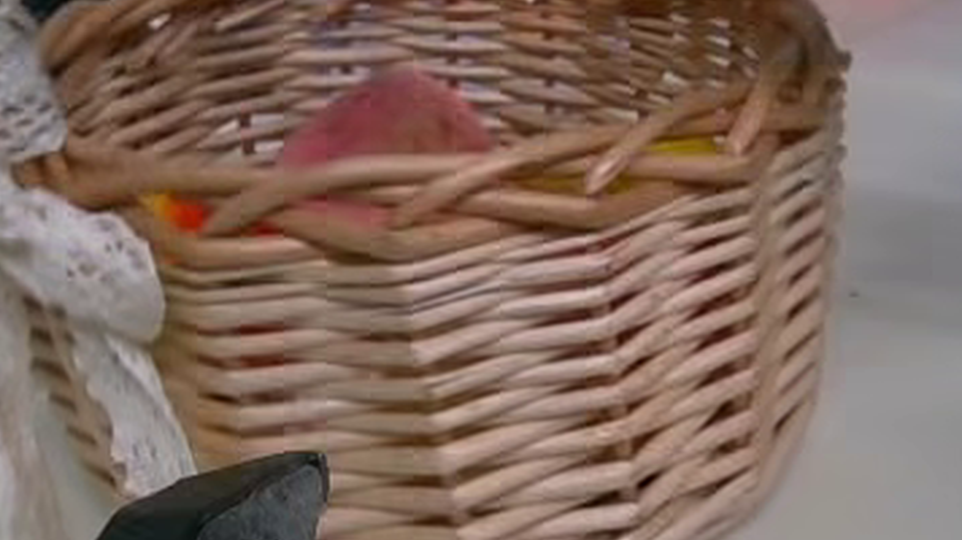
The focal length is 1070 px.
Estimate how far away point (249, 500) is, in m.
0.08
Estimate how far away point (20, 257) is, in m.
0.17
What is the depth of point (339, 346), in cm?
17.9
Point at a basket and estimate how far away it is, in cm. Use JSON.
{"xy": [455, 303], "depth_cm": 17.7}
